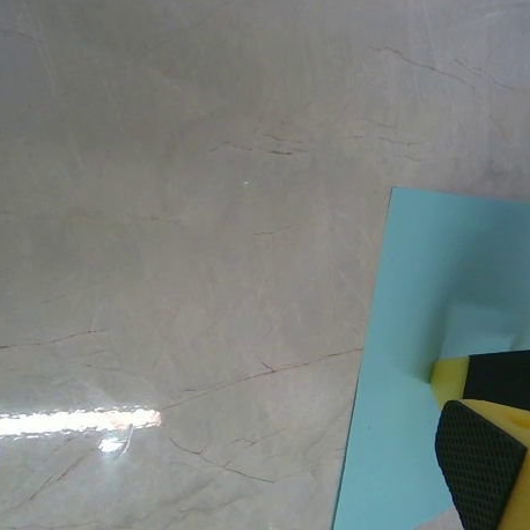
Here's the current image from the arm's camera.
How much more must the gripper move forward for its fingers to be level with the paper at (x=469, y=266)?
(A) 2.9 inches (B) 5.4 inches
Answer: (B)
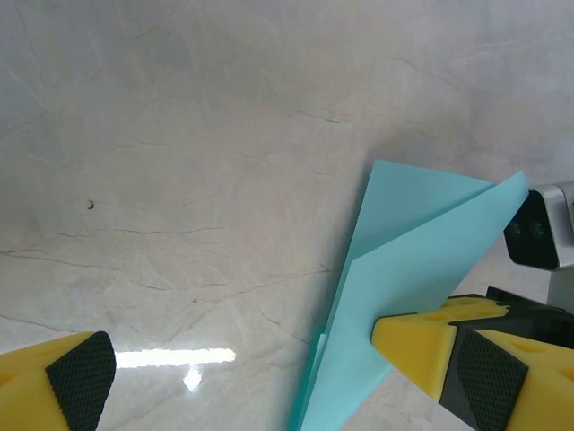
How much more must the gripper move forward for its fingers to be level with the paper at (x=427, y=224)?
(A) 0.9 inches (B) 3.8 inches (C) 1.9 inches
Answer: (B)
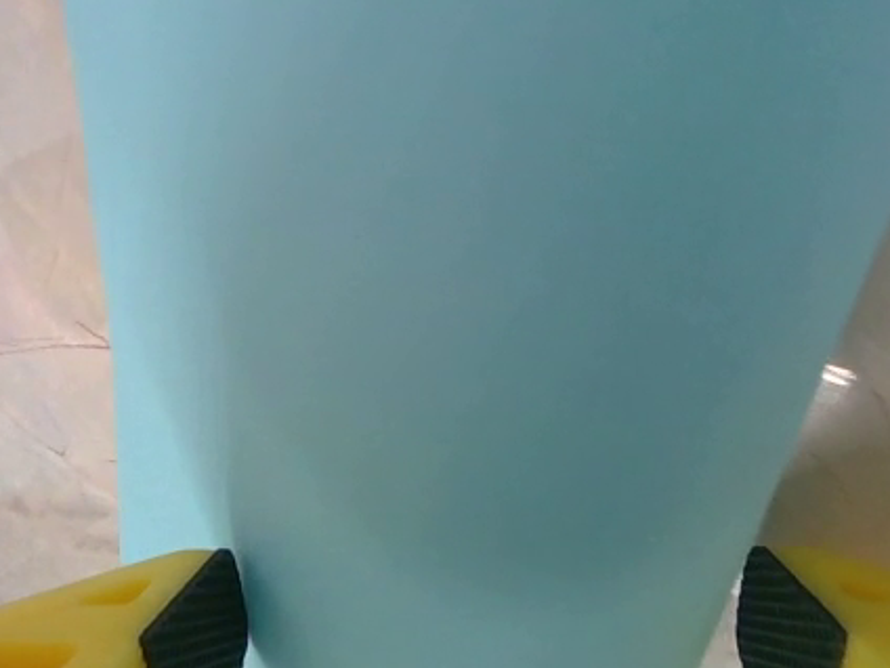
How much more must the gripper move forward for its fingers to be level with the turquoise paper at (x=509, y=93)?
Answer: 0.2 inches
